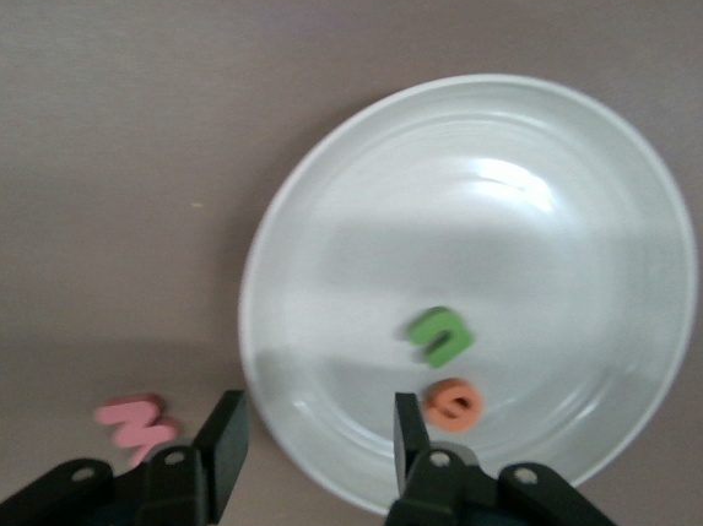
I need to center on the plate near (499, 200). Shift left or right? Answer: From the hand's current position, the plate near (499, 200) is to the right.
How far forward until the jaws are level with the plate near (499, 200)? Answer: Looking down the gripper's axis, the fingertips are behind the plate near (499, 200) by 5.5 cm.
